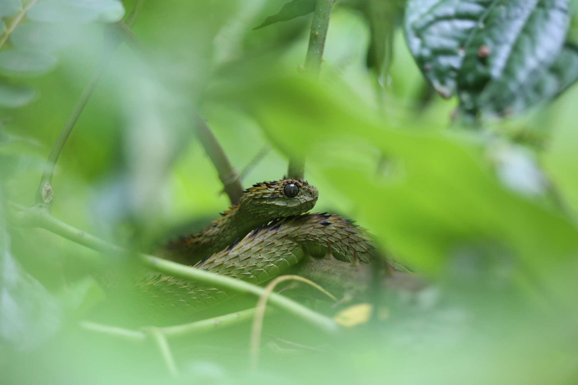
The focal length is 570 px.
Prompt: distance from camera to the thin branch @ (161, 265) (metres)?
Response: 0.163m.

Prompt: What is the direct line distance between the thin branch @ (161, 265) and the surface at (520, 265) (metres)?
Response: 0.097m.

Prompt: Give an estimate of the distance between the surface at (498, 241) and the surface at (431, 188). Answer in metres.
Response: 0.016m.

Prompt: What distance separates the surface at (520, 265) from the camera (metres)?
Response: 0.108m.

Prompt: If I'm looking through this camera, how far away is the surface at (498, 241) (metres)?
Response: 0.109m.

Prompt: How far does the camera sit from the surface at (431, 188) (metres)?
Response: 0.109m.

